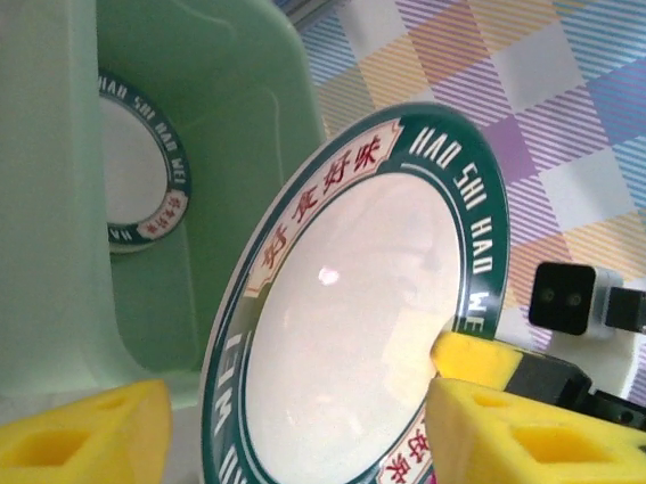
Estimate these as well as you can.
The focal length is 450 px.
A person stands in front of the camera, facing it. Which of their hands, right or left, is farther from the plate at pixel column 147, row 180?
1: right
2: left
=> 2
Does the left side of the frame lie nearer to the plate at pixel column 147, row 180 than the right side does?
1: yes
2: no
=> 1
